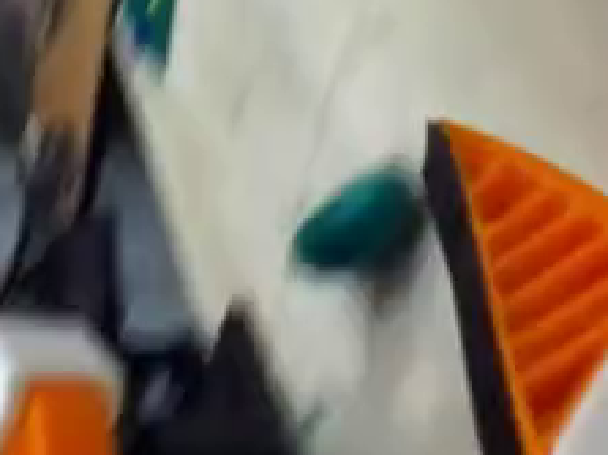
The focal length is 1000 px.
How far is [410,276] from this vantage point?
1.401 ft

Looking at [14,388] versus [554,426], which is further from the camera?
[14,388]

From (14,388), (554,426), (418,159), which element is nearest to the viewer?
(554,426)

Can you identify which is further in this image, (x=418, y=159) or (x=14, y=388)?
(x=418, y=159)

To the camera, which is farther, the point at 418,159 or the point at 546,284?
the point at 418,159

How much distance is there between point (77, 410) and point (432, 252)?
18.6 cm

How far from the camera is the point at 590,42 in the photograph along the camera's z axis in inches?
12.70

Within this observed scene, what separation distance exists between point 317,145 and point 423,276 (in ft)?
0.411

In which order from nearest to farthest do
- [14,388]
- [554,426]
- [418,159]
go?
[554,426] → [14,388] → [418,159]

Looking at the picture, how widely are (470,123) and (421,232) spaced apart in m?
0.056

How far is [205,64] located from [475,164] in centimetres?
53.6

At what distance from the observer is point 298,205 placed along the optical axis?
1.774 feet

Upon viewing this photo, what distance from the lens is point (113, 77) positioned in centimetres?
153.3

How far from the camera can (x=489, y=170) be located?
0.653 ft

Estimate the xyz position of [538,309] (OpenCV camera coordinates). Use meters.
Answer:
(0.040, 0.014, 0.182)

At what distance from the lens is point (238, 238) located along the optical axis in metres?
0.632

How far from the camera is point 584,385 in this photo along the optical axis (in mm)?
170

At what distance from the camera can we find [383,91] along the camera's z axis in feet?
1.487

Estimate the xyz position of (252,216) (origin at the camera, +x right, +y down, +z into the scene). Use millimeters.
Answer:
(-32, -7, 611)

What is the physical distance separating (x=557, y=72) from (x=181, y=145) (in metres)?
0.471

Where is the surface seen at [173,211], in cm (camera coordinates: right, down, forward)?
(-10.4, -1.3, 78.4)

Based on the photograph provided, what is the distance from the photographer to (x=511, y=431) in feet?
0.543

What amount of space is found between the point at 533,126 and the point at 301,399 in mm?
236
